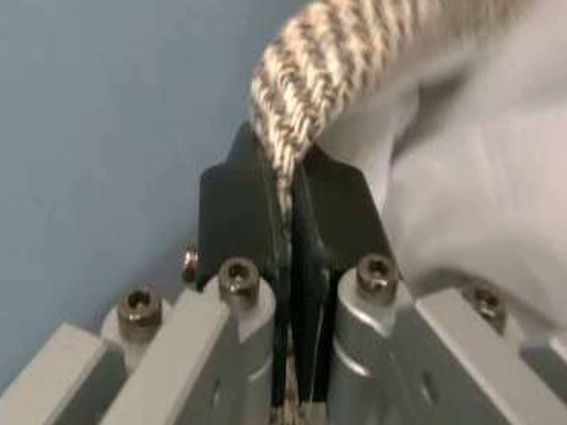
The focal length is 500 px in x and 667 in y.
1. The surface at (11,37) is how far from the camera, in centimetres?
About 32.5 centimetres
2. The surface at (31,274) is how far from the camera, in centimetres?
About 37.7 centimetres
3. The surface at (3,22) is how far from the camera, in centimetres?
About 31.9 centimetres
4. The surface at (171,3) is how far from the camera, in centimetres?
About 41.0 centimetres
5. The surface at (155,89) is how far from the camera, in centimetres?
About 41.9 centimetres
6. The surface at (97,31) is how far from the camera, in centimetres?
About 36.9 centimetres
